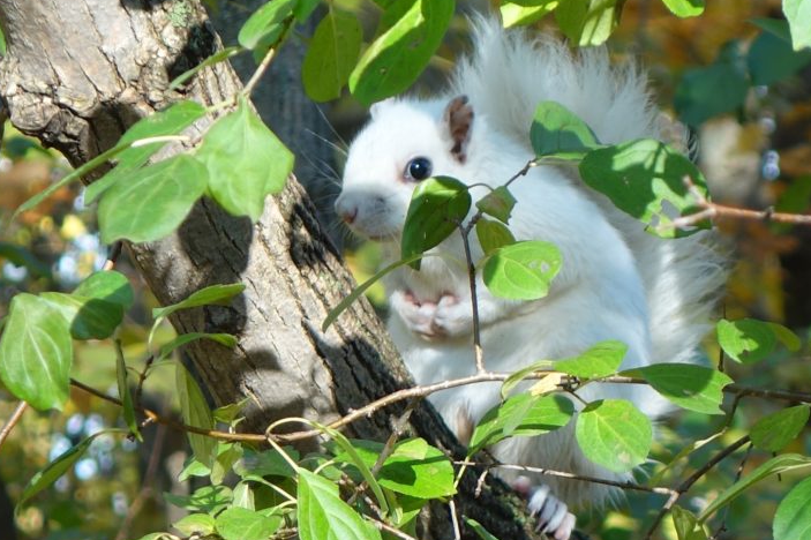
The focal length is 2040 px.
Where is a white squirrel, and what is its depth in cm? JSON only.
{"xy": [545, 208], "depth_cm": 76.9}
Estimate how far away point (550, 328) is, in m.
0.76
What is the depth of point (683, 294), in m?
0.84
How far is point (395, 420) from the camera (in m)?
0.58
